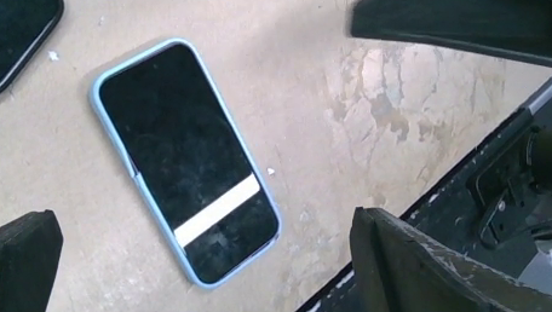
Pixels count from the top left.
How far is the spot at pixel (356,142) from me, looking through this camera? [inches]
~17 inches
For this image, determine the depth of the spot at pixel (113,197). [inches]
~12 inches
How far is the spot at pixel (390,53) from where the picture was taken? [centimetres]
~45 centimetres
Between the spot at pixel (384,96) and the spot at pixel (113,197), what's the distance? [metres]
~0.24 metres
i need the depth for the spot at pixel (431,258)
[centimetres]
~11 centimetres
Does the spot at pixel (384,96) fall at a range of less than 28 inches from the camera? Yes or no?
yes
